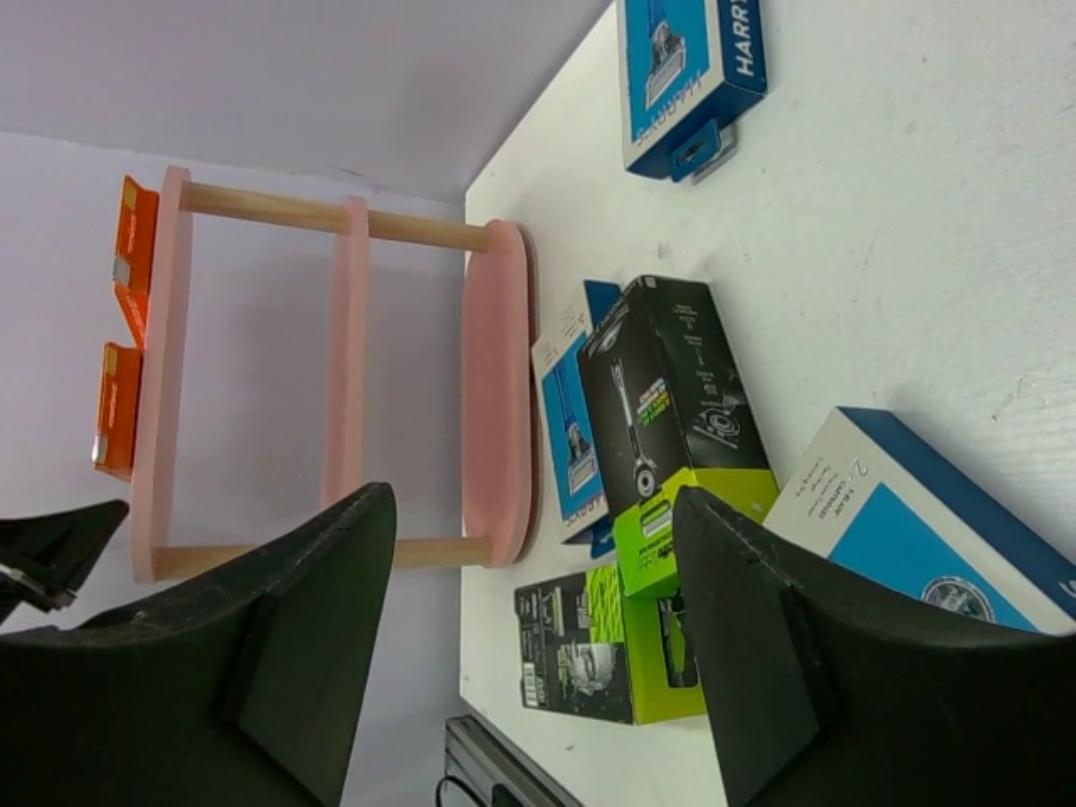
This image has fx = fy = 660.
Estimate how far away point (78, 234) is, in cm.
79.0
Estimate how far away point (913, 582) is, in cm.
25.7
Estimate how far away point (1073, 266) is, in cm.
24.3
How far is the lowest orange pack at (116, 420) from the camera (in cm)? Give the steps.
Physical size ≈ 10.3 cm
Opposite edges: (111, 473), (125, 346)
Apparent size = √((125 - 111)² + (473 - 346)²) = 128 px
Distance = focal length × physical size / apparent size = 660 × 10.3 / 128 = 53.1 cm
